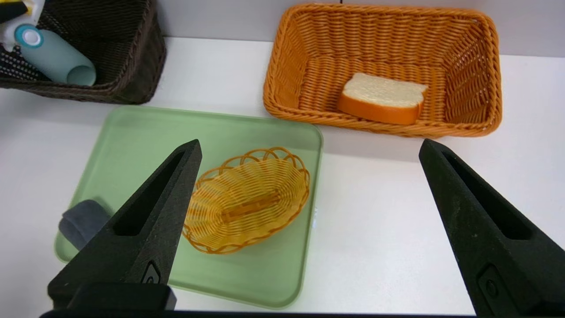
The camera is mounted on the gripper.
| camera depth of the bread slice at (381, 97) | 0.353 metres |
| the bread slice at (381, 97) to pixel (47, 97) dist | 0.620 metres |
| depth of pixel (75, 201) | 0.463 metres |
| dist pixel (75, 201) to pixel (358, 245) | 0.450 metres |
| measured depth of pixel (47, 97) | 0.554 metres |
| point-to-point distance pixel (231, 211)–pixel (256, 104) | 0.190 metres |
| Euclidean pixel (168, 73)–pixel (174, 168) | 0.501 metres |
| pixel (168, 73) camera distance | 0.536 metres |
